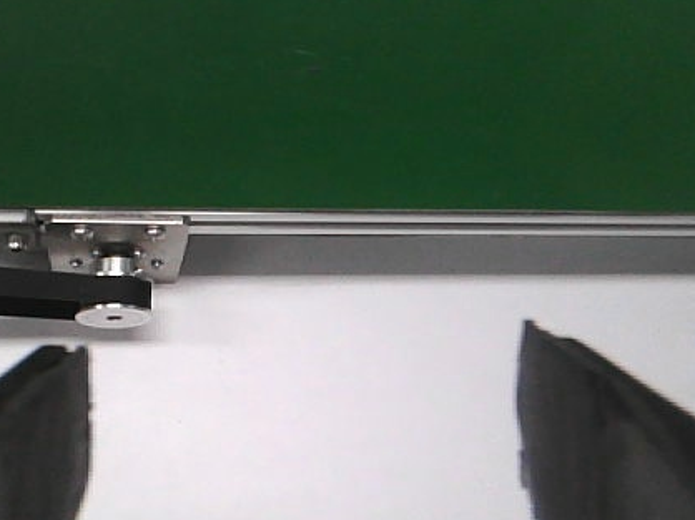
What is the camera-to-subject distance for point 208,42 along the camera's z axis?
0.992 feet

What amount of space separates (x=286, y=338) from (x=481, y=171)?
0.349 feet

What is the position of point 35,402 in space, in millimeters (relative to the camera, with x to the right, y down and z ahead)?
(-37, 17, 96)

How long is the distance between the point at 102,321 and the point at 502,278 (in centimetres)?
17.9

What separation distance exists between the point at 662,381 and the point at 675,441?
1.022 feet

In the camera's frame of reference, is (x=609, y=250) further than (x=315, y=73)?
Yes

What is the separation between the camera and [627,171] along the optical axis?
32.7cm

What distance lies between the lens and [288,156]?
0.294 m

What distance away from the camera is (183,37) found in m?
0.301

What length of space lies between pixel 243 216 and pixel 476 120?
10.1cm

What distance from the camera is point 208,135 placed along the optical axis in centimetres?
29.0

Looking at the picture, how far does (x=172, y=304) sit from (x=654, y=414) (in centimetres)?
26.6

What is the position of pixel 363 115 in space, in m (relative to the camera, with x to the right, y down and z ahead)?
(0.006, -0.055, 0.308)

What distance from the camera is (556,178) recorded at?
31.8 cm

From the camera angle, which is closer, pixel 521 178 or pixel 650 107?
pixel 521 178

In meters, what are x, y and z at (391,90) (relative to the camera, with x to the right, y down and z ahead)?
(0.017, -0.066, 0.314)

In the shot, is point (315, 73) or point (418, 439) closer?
point (315, 73)

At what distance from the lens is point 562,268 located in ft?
1.262

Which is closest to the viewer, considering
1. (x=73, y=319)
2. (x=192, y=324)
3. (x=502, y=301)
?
(x=73, y=319)

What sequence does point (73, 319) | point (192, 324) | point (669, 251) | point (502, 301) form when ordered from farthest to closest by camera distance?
point (669, 251), point (502, 301), point (192, 324), point (73, 319)

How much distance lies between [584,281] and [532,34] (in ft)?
0.387

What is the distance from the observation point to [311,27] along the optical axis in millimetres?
315

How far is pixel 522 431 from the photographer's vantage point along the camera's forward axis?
4.67 inches
